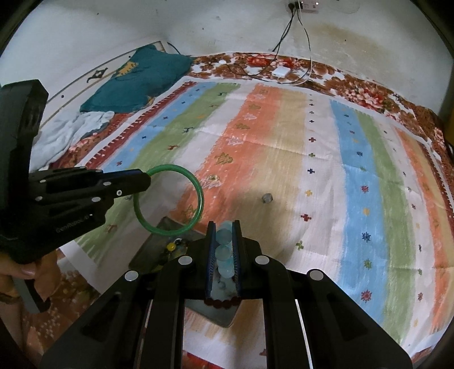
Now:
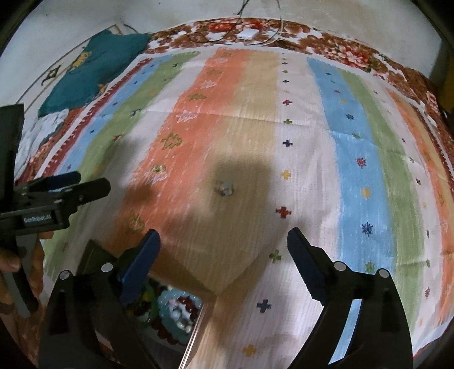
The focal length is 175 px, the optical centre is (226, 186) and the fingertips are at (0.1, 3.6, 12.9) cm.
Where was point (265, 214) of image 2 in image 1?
[293, 218]
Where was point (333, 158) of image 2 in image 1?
[343, 184]
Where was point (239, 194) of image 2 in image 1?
[275, 202]
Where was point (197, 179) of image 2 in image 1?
[244, 189]
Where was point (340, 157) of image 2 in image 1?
[348, 184]
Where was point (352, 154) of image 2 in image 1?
[358, 182]
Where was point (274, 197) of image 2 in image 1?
[299, 207]
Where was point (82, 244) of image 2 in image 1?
[136, 228]
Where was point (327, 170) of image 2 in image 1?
[338, 192]
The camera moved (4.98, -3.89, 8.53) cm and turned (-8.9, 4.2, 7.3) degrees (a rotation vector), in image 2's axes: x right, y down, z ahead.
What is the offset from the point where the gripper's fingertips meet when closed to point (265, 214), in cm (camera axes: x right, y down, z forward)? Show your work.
In image 1: (293, 218)
Lens distortion: small
With the camera's turn undone = (293, 218) rotated by (8.9, -4.2, -7.3) degrees = (280, 182)
Shift in y = 182 - 214 = -32 px
Pixels from centre = 182 - 186 = -4 px
Depth = (focal length × move down - pixels from centre × move ahead) / shift = (175 × (-3.89) - (-4) × 8.53) / (-32) = (-680.75 - (-34.12)) / (-32) = -646.63 / (-32) = 20.2 cm
Right of the camera ≈ 4.6 cm
Down from the camera ≈ 3.4 cm
From the fingertips = (right, down, depth) - fingertips = (4.6, 3.4, 20.2) - (0.1, 3.6, 12.9) = (4.5, -0.2, 7.3) cm
Would closing now pinch that exact spot? no
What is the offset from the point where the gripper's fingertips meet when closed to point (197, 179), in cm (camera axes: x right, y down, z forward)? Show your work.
In image 1: (244, 189)
Lens distortion: small
With the camera's turn undone = (244, 189) rotated by (8.9, -4.2, -7.3) degrees = (230, 160)
Shift in x = 230 - 197 = 33 px
Pixels from centre = 230 - 226 = 4 px
Depth = (focal length × move right - pixels from centre × move ahead) / shift = (175 × 4.98 - 4 × 8.53) / 33 = (871.5 - 34.12) / 33 = 837.38 / 33 = 25.4 cm
Right of the camera = (x - centre x) × depth / focal length = (197 - 226) × 25.4 / 175 = -4.2 cm
Down from the camera = (y - centre y) × depth / focal length = (179 - 186) × 25.4 / 175 = -1.0 cm
From the fingertips = (right, down, depth) - fingertips = (-4.2, -1.0, 25.4) - (0.1, 3.6, 12.9) = (-4.3, -4.6, 12.5) cm
Would closing now pinch that exact spot? no
